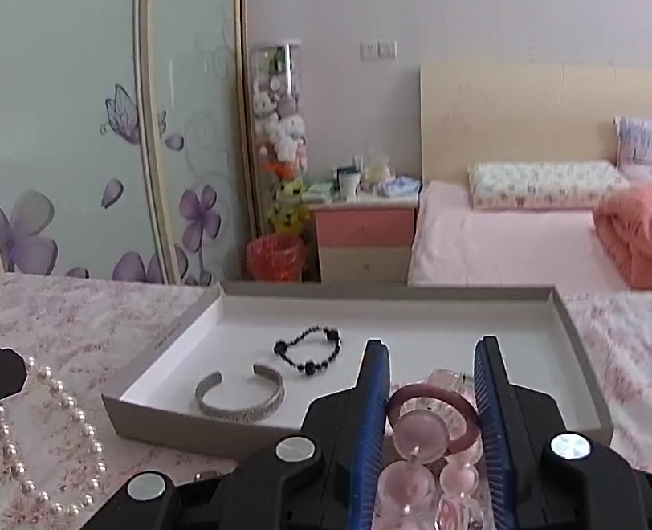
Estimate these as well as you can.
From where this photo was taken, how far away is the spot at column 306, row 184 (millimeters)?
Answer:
2354
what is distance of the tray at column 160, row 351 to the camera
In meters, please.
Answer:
0.387
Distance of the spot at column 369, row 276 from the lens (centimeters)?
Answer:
217.3
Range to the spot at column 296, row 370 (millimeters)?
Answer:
388
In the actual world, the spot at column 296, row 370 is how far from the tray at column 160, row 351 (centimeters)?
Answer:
11.3
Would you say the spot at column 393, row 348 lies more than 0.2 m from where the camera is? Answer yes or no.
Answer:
yes
